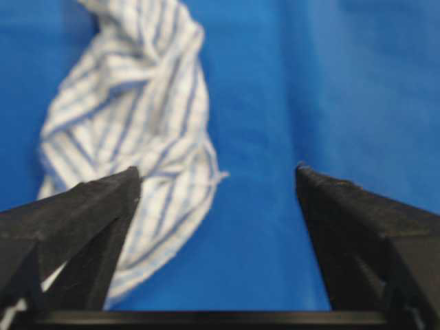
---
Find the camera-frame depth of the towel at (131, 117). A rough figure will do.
Maybe 33 centimetres.

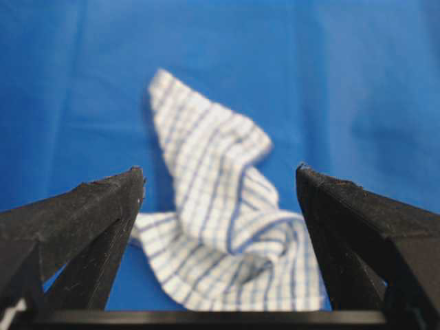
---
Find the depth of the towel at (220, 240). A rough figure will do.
Approximately 43 centimetres.

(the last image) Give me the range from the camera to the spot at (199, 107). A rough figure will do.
Close to 49 centimetres.

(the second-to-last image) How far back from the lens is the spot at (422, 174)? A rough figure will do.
It's 35 centimetres away.

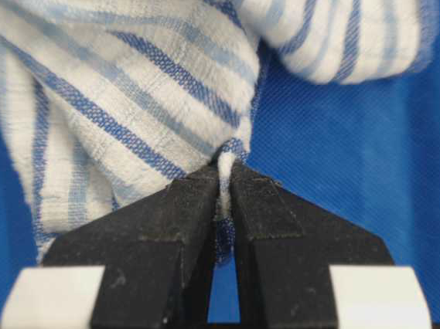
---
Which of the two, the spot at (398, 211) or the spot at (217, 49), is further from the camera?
I'd go with the spot at (398, 211).

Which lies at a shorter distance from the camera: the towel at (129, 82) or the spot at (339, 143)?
The towel at (129, 82) is closer to the camera.

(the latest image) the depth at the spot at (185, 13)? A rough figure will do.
It's roughly 14 centimetres from the lens.

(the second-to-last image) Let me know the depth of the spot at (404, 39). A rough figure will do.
I'd say 57 centimetres.

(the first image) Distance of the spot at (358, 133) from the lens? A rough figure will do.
It's about 36 centimetres away.

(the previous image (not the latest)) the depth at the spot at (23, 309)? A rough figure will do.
Around 9 centimetres.

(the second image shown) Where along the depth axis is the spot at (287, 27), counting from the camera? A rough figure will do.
58 centimetres from the camera.

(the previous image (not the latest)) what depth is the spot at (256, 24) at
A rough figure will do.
Maybe 58 centimetres.

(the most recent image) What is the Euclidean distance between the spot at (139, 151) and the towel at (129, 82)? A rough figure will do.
The distance is about 2 centimetres.

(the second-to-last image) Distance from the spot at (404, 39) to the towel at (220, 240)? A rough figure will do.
They're about 37 centimetres apart.

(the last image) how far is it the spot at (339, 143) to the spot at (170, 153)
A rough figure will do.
Close to 8 centimetres.

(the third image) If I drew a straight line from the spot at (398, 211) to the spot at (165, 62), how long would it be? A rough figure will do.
Best guess: 11 centimetres.

